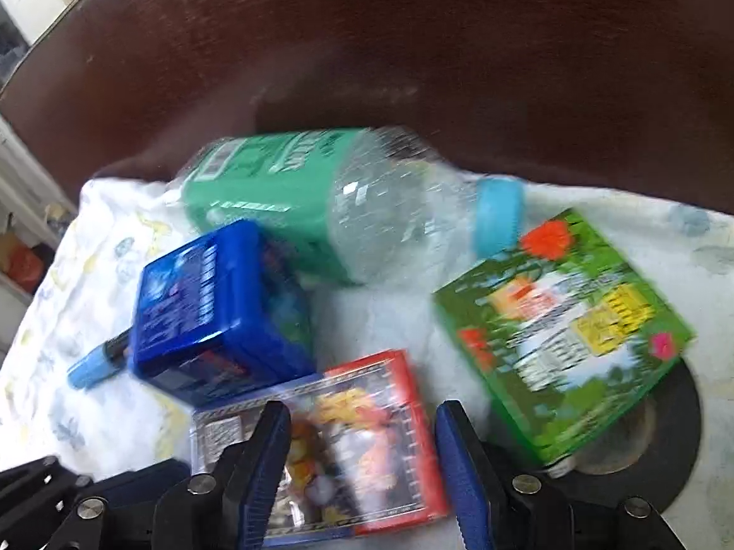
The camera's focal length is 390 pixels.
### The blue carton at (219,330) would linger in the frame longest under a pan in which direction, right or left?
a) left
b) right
a

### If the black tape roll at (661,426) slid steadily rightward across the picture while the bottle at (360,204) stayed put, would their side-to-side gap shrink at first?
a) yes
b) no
b

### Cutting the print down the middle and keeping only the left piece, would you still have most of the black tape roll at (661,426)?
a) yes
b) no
b

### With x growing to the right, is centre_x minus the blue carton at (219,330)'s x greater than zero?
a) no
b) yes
b

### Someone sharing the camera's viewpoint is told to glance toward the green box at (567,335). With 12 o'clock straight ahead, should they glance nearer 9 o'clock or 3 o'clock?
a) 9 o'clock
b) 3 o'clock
b

